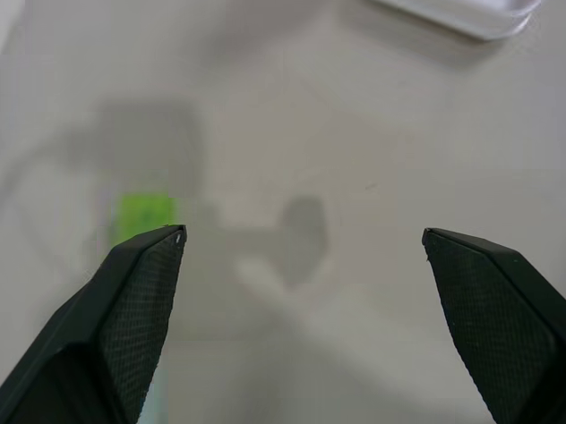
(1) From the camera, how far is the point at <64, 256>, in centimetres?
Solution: 18.9 cm
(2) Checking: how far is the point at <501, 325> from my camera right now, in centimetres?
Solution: 6.9 cm
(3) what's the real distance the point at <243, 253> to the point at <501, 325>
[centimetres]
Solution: 12.5 cm
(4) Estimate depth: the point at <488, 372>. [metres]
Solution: 0.072 m
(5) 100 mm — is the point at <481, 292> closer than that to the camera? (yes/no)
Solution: yes
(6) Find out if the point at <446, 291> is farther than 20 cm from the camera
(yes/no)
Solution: no
